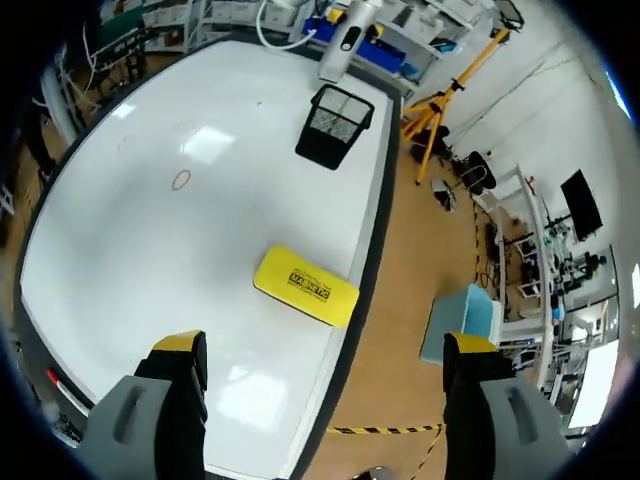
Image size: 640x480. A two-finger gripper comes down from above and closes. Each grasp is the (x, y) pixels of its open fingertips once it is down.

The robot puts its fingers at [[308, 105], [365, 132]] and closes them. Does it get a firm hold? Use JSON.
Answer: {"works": true}

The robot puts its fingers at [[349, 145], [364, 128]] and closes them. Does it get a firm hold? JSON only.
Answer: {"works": false, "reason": "finger_hits_object"}

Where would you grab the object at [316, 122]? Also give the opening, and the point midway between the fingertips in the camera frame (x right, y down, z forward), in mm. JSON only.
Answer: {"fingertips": [[308, 104], [365, 132]], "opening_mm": 90, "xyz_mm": [17, -176, 255]}

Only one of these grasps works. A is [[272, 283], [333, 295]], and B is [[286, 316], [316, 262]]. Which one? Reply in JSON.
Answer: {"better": "B", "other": "too_narrow"}

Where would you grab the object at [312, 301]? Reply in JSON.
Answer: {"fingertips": [[290, 318], [316, 262]]}

